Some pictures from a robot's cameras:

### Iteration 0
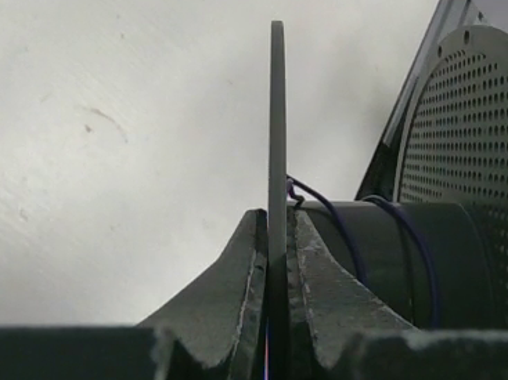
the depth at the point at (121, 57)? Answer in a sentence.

I'd say 469mm.


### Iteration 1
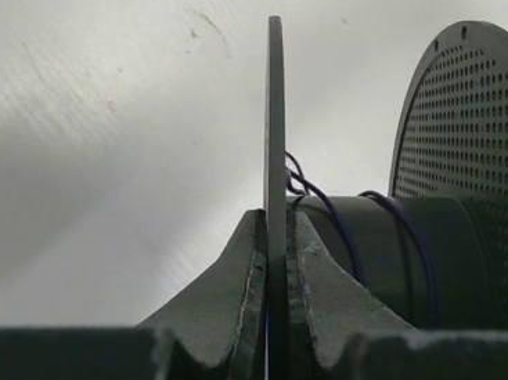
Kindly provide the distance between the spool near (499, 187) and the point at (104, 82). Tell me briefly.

Approximately 270mm.

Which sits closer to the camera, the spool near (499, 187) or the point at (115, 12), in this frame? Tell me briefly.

The spool near (499, 187), it seems.


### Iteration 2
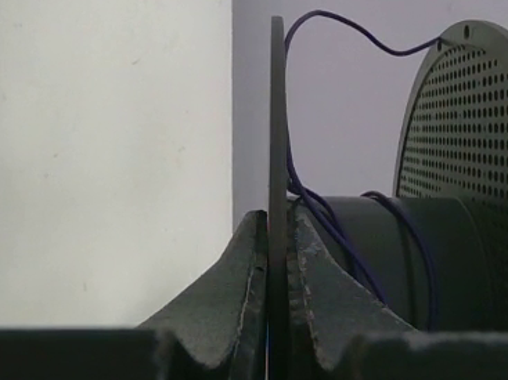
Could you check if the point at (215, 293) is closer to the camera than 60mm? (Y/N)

N

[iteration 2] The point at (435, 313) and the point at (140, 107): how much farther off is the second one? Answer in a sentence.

It's 388mm farther away.


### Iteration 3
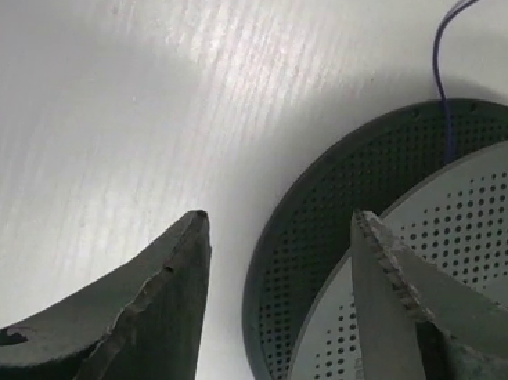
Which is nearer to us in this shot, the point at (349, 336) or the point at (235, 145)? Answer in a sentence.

I'd say the point at (349, 336).

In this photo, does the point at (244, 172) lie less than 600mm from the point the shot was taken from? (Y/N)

Y

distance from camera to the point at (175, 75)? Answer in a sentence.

I'd estimate 249mm.

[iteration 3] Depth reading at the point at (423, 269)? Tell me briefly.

102mm.

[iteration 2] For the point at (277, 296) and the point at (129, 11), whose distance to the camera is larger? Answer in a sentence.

That's the point at (129, 11).

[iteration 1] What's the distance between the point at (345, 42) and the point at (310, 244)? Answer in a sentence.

The distance is about 394mm.

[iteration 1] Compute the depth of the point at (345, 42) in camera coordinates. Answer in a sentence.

The point at (345, 42) sits about 483mm away.

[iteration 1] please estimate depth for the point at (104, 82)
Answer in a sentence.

I'd estimate 368mm.

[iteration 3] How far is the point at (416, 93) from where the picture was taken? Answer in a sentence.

I'd say 278mm.

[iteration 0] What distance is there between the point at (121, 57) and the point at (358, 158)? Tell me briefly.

About 262mm apart.

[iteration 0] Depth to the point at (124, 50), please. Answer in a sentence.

Its depth is about 472mm.

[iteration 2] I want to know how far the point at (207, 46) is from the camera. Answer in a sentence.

It's roughly 715mm from the lens.

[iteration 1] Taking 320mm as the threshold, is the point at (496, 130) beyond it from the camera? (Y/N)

N

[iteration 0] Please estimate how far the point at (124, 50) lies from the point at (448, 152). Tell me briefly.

approx 337mm

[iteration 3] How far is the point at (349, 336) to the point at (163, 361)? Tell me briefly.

Approximately 148mm.

